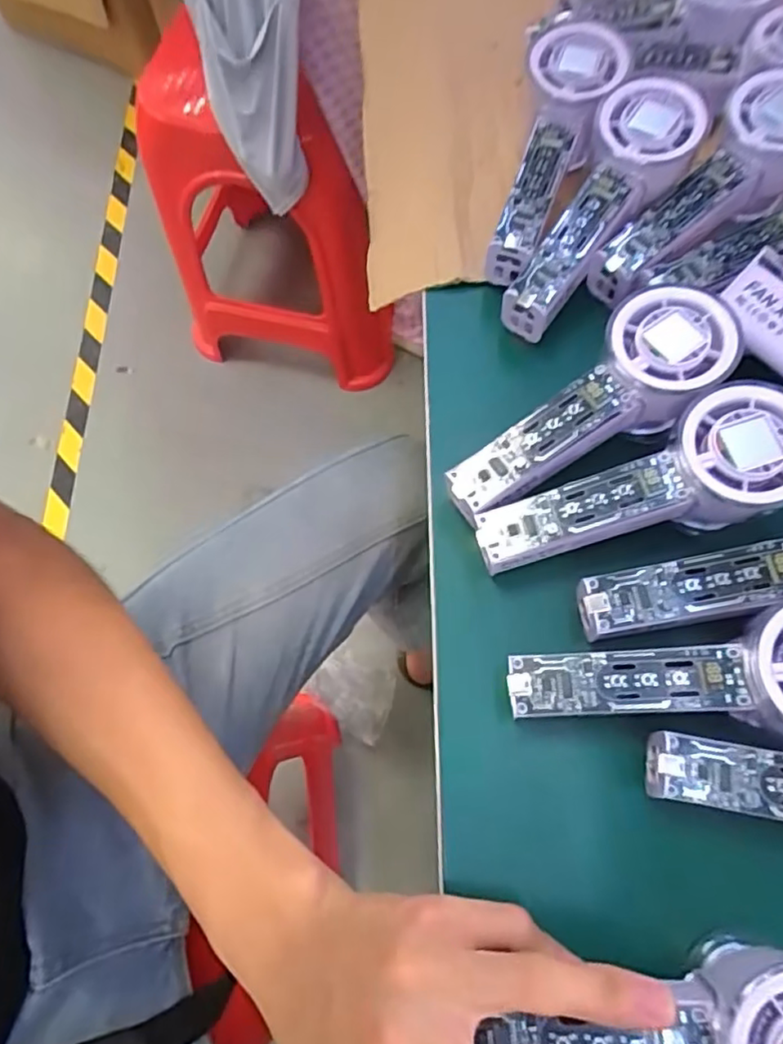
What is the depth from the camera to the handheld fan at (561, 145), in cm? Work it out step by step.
Edge pixels: (562, 11), (508, 286)
True size across the line of sight ≈ 15.8 cm
Size in pixels = √((562 − 508)² + (286 − 11)²) = 280 px
Focal length ≈ 630 px
Depth = focal length × true size / size in pixels = 630 × 15.8 / 280 = 35.5 cm
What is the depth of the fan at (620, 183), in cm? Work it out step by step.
Edge pixels: (673, 79), (534, 344)
True size across the line of sight ≈ 16.2 cm
Size in pixels = √((673 − 534)² + (344 − 79)²) = 299 px
Depth = focal length × true size / size in pixels = 630 × 16.2 / 299 = 34.1 cm
